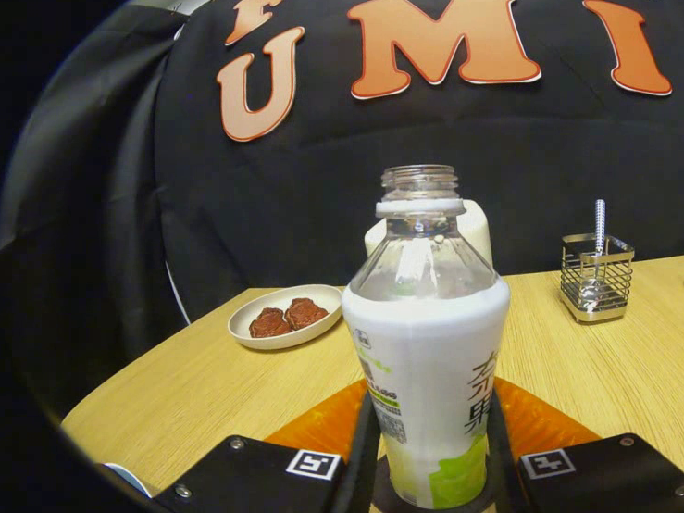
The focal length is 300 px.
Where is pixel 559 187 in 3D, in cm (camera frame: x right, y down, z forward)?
(35.9, -14.1, 40.5)

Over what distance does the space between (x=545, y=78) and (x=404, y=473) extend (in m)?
0.621

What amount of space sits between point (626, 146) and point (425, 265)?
0.556 metres

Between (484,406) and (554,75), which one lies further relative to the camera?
(554,75)

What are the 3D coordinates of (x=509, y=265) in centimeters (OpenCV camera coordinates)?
(30.1, 1.9, 49.1)

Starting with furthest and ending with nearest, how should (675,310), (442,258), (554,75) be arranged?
(554,75), (675,310), (442,258)

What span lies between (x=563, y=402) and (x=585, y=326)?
5.70 inches

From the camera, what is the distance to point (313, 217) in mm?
657

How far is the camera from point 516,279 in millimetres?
453

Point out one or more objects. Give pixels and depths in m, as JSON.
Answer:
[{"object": "bottle", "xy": [427, 348], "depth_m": 0.078}, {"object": "white cup", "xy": [478, 232], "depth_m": 0.274}, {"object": "orange mat", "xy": [320, 426], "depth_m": 0.101}, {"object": "utensil", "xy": [596, 279], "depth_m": 0.269}]

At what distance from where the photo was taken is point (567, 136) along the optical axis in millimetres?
369

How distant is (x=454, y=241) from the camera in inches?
3.61

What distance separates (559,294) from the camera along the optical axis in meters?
0.360

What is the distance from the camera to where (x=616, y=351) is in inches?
8.00

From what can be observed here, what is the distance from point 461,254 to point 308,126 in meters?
0.603

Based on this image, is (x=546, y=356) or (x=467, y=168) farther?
(x=467, y=168)

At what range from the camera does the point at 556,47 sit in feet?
1.035

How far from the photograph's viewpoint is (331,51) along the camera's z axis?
20.37 inches
